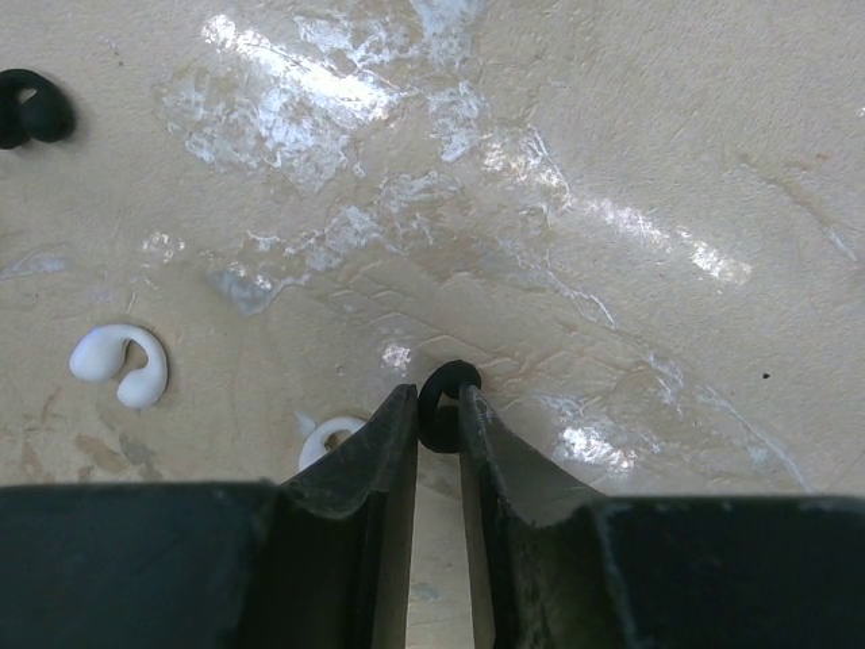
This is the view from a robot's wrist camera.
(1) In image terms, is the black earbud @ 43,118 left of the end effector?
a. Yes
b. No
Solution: a.
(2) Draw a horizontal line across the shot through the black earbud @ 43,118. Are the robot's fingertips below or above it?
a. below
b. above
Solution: a.
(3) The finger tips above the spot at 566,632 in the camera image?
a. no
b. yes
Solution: b.
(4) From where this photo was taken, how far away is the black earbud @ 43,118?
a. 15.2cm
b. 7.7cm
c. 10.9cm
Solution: a.
